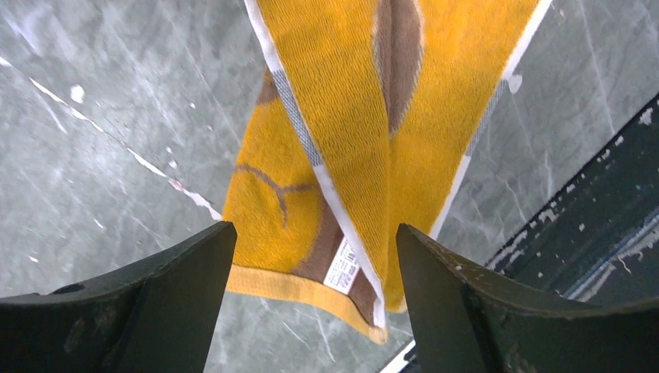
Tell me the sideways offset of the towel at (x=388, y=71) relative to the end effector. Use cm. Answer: Right: 3.8 centimeters.
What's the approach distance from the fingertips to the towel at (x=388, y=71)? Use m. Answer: 0.084 meters.
